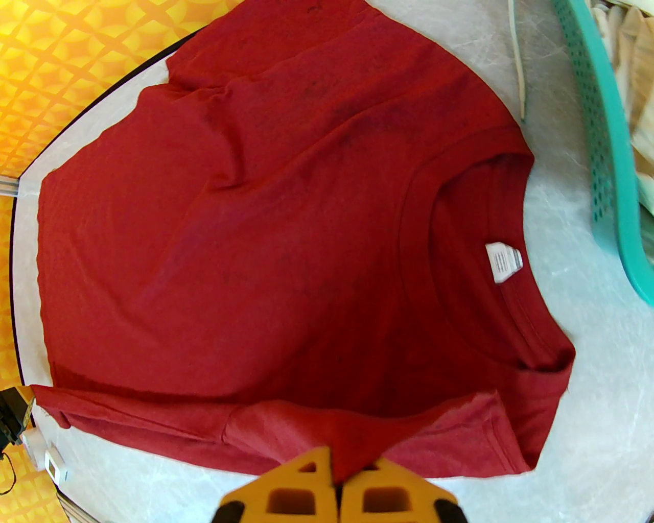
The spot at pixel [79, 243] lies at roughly 335mm from the camera.
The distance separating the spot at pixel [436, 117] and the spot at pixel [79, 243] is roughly 409mm.
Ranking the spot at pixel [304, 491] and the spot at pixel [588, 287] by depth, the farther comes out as the spot at pixel [588, 287].
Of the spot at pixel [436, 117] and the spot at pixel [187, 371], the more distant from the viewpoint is the spot at pixel [187, 371].
